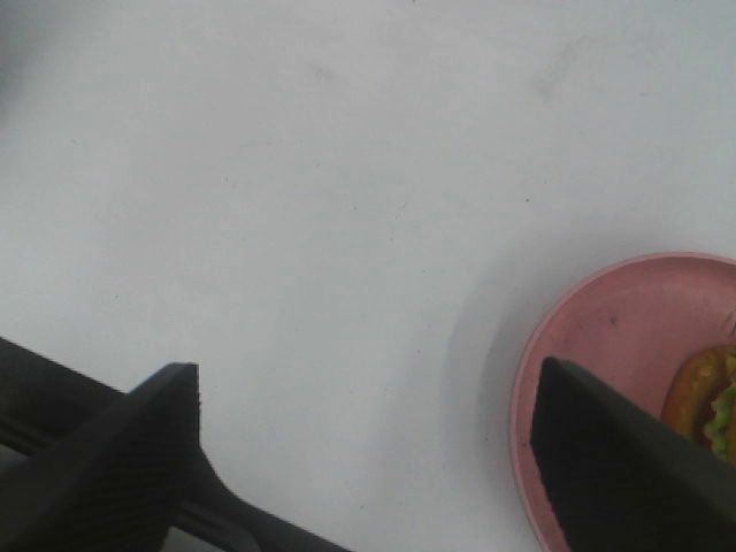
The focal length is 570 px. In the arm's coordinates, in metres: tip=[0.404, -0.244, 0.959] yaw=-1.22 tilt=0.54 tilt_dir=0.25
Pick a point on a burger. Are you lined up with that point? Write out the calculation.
Burger: at (712, 401)
Spot straight below the gripper: (335, 374)
Error right in the image ≈ 0.181 m
Error up in the image ≈ -0.010 m
Image right, in the arm's axes = (cos(yaw), sin(yaw)) = (cos(-1.22), sin(-1.22)) = (0.344, -0.939)
Image up, in the arm's axes = (-sin(yaw), cos(yaw)) = (0.939, 0.344)
Move = error right × image right + error up × image up = 0.181 × (0.344, -0.939) + (-0.010) × (0.939, 0.344) = (0.053, -0.173) m
Goal = tip + move = (0.404, -0.244) + (0.053, -0.173) = (0.457, -0.417) m
Length of the move = √(0.053² + (-0.173)²) = 0.181 m
Lined up (within 0.02 m)? 0.181 ≥ 0.02, so no
